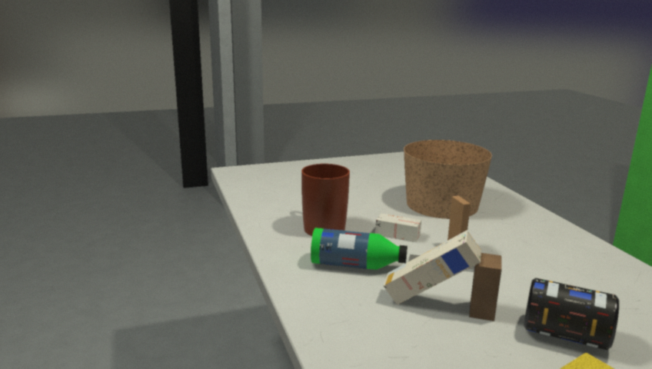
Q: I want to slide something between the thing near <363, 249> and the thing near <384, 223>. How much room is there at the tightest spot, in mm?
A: Approximately 95 mm
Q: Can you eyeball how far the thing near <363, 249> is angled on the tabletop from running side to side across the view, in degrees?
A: Approximately 11°
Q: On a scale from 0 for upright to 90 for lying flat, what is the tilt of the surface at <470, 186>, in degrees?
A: Approximately 7°
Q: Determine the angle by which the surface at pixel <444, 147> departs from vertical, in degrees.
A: Approximately 6°
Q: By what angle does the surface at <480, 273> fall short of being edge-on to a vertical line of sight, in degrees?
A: Approximately 0°
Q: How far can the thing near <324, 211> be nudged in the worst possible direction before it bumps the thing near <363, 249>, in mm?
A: Approximately 61 mm
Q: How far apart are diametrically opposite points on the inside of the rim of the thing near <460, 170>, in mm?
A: Approximately 181 mm
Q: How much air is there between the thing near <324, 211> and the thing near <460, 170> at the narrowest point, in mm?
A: Approximately 156 mm
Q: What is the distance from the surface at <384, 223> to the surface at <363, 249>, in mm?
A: Approximately 156 mm
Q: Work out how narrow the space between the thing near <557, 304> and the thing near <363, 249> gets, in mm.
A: Approximately 199 mm
